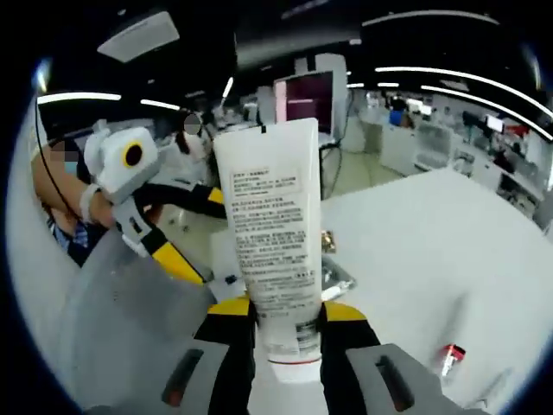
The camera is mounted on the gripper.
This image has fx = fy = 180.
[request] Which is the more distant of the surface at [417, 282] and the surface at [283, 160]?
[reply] the surface at [417, 282]
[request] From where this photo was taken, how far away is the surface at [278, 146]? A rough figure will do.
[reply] 9cm
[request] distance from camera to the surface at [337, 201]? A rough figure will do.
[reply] 49cm
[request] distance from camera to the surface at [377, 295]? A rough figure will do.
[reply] 24cm
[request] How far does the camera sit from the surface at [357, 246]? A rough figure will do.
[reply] 34cm
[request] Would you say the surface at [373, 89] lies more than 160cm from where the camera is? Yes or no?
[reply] yes
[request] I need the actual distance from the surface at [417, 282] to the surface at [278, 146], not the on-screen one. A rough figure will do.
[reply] 31cm
